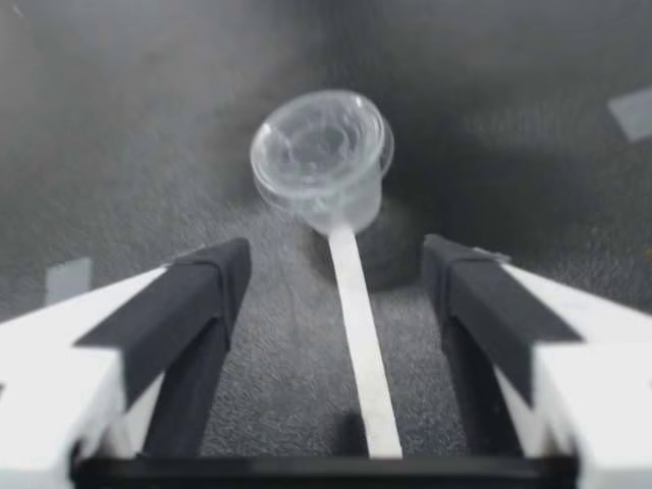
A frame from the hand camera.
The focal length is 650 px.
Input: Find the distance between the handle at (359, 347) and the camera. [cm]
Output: I'd say 19.8 centimeters.
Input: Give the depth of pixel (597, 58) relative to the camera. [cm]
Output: Close to 23.1 centimeters.
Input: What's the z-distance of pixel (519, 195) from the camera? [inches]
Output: I'd estimate 8.3 inches.
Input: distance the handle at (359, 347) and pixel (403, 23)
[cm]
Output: roughly 14.3 centimeters
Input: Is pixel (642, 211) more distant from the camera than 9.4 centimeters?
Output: yep
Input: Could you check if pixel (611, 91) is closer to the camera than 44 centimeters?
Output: yep
